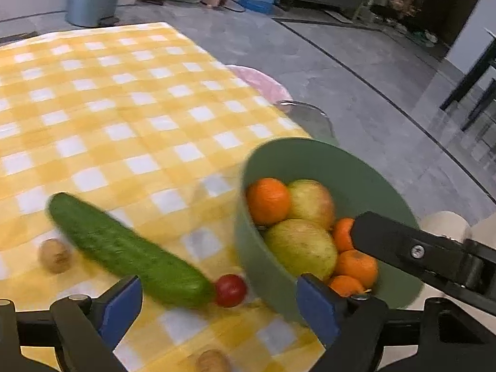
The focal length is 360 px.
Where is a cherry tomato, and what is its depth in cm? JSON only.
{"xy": [231, 291], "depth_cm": 28.4}
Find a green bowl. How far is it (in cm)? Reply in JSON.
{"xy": [371, 183], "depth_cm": 36.5}
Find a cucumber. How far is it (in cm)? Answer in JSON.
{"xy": [127, 248], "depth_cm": 26.6}
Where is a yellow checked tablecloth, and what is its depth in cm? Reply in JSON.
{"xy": [26, 116], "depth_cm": 37.6}
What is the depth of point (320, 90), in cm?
164.8
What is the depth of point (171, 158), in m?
0.397
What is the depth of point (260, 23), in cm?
207.0
